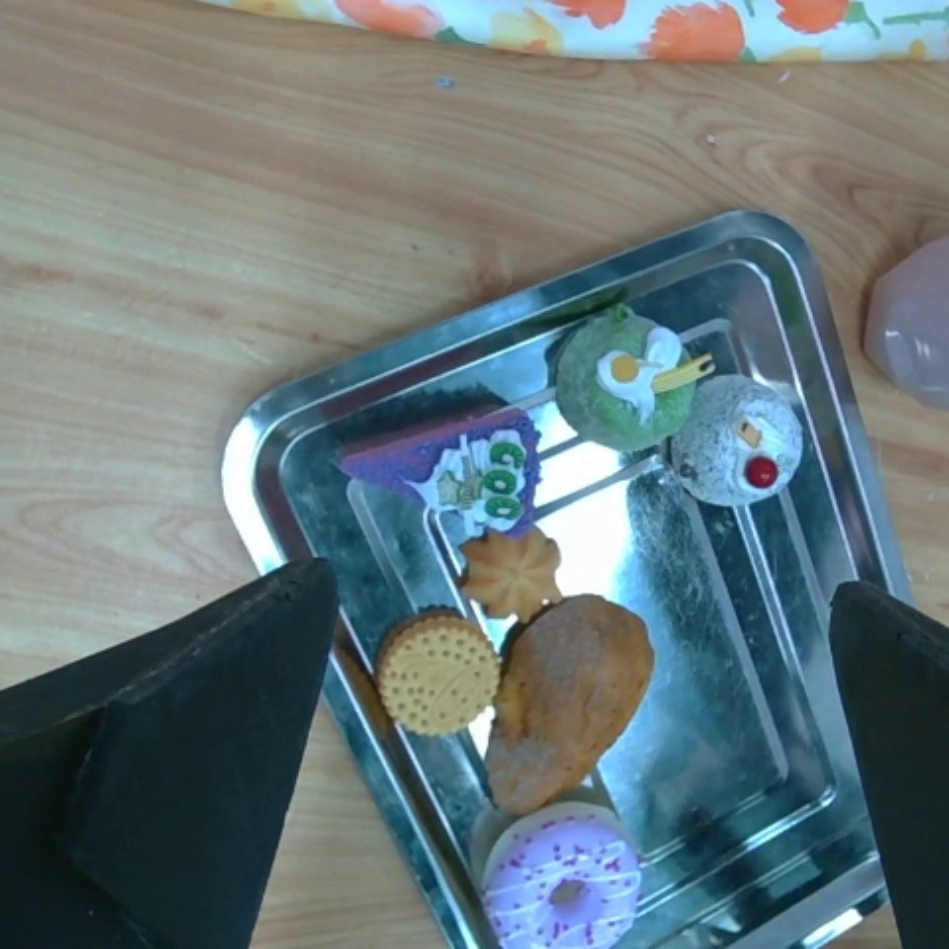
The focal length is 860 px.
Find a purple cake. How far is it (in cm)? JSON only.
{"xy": [461, 465], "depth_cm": 30.4}
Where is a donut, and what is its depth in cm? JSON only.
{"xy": [560, 870], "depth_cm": 35.1}
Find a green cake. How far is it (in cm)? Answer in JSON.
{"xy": [623, 360], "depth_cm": 31.9}
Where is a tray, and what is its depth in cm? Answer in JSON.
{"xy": [728, 781], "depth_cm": 40.4}
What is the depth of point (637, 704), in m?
0.365
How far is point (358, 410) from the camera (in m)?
0.324
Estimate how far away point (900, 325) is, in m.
0.358
